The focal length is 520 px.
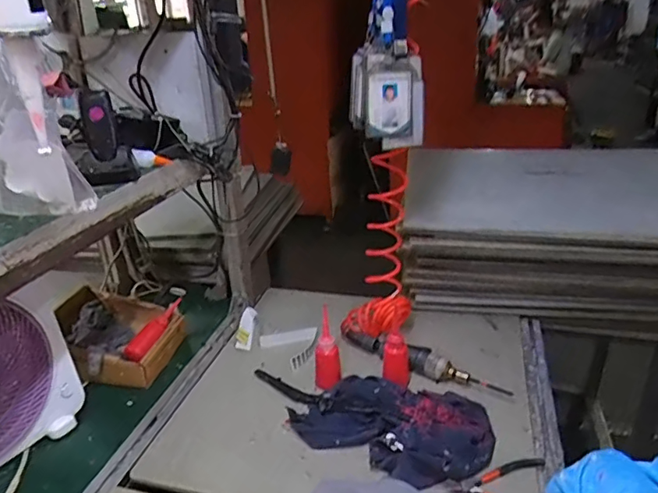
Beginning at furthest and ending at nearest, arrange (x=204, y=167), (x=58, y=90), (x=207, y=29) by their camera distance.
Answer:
(x=204, y=167) > (x=207, y=29) > (x=58, y=90)

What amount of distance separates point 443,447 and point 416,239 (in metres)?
0.442

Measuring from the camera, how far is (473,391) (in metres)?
0.945

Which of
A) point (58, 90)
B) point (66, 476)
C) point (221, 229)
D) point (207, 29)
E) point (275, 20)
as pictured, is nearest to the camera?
point (58, 90)

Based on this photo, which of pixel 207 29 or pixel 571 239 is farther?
pixel 571 239

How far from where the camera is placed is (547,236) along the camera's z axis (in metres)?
1.020

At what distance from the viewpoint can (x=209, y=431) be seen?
2.865ft

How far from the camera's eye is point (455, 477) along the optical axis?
2.477ft

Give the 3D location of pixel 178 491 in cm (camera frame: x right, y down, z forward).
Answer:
(-22.0, 35.6, 75.8)

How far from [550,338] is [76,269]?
4.265 feet

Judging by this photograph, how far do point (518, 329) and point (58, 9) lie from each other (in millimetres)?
1175

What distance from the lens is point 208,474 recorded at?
790 millimetres

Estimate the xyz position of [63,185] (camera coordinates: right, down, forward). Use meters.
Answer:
(-0.295, -0.068, 0.577)

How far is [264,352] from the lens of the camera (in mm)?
1066

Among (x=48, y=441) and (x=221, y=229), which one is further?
(x=221, y=229)

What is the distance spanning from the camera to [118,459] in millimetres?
829

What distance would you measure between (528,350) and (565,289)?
17.4 cm

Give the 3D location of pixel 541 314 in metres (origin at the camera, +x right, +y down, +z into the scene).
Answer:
(0.485, 0.156, 1.189)

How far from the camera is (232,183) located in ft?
3.549

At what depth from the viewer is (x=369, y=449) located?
2.633ft

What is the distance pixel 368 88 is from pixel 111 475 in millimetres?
722

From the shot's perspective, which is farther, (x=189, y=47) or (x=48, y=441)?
(x=189, y=47)

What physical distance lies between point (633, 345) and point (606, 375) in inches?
13.46
